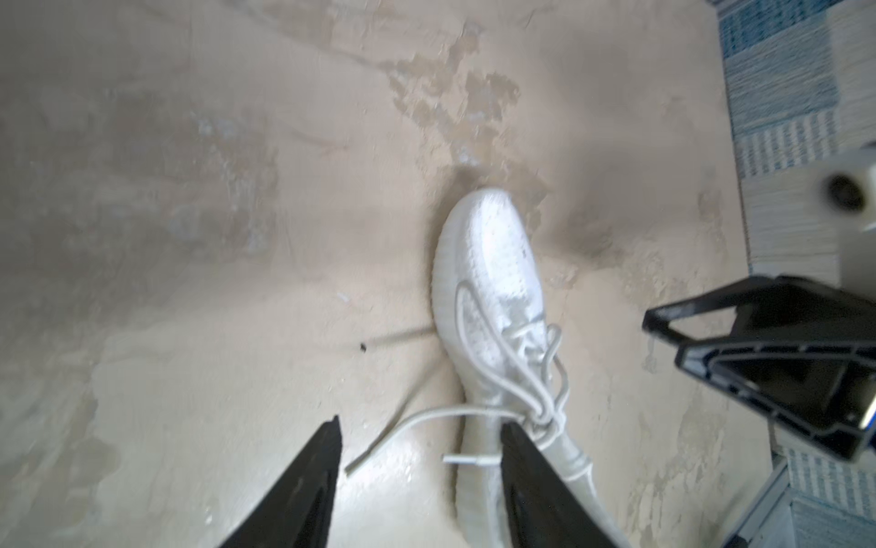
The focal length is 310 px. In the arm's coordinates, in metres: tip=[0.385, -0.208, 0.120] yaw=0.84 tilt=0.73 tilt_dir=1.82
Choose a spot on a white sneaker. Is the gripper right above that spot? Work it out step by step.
White sneaker: pixel (497, 335)
Where the gripper would land: (339, 374)
Gap right in the picture ~ 0.088 m
Gap up in the picture ~ 0.022 m
Picture right, in the arm's axes = (cos(yaw), sin(yaw)) = (cos(0.84), sin(0.84)) = (0.667, 0.745)
Picture up, in the arm's axes = (-sin(yaw), cos(yaw)) = (-0.745, 0.667)
Move = gap right * picture right + gap up * picture up = 0.088 * (0.667, 0.745) + 0.022 * (-0.745, 0.667) = (0.042, 0.080) m
Goal = tip + move = (0.385, -0.208) + (0.042, 0.080) = (0.427, -0.128) m
Length of the move = sqrt(0.042**2 + 0.080**2) = 0.090 m
Lined up (within 0.02 m)? 0.090 >= 0.02, so no
